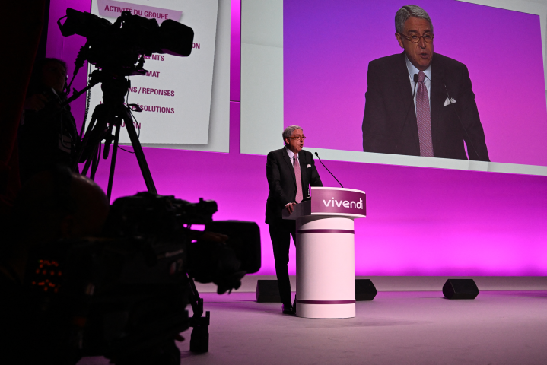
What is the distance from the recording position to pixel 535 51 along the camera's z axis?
234 inches

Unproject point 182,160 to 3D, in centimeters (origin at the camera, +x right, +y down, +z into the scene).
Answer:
(-95, -24, 485)

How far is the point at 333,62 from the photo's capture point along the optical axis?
16.8 feet

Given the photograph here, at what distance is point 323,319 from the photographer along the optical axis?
279cm

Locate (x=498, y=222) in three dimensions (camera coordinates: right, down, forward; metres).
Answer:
(2.94, 0.52, 6.01)

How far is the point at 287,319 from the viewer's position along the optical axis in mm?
2830

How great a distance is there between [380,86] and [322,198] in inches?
111

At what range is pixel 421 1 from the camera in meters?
5.51

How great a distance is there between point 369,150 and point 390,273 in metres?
1.55

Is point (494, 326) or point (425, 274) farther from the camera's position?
point (425, 274)

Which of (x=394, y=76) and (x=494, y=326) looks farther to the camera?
(x=394, y=76)

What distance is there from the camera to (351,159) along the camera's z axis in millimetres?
4973

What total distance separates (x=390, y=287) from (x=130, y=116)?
4403 mm

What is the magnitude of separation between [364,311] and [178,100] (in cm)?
250

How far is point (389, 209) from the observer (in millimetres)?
5570

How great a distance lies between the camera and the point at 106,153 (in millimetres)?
1741

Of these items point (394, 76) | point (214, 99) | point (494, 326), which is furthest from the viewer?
point (394, 76)

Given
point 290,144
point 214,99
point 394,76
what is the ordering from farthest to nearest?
point 394,76 > point 214,99 > point 290,144

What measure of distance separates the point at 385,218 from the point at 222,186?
6.60ft

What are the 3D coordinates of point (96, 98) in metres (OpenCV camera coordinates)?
(-1.57, -0.75, 4.10)

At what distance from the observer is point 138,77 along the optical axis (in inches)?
166

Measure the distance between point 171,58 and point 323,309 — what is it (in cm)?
275

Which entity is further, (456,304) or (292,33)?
(292,33)
